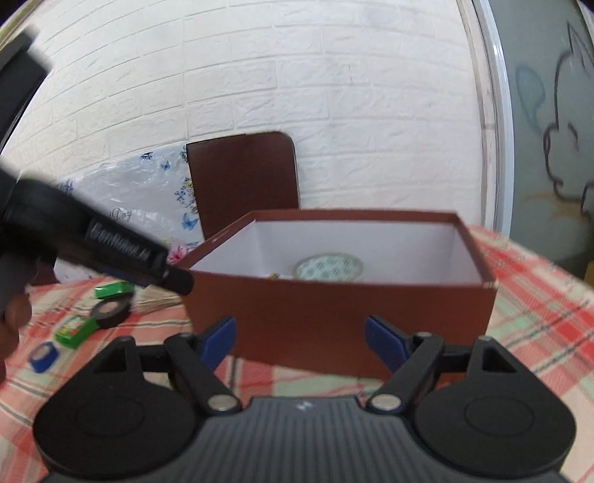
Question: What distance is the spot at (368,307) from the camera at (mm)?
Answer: 183 mm

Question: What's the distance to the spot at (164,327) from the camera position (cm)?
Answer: 32.0 cm

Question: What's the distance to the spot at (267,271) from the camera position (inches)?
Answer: 16.4 in

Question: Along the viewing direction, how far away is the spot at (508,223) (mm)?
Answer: 579 mm

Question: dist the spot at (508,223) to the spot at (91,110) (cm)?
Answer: 105.9 cm

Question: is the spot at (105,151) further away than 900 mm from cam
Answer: no

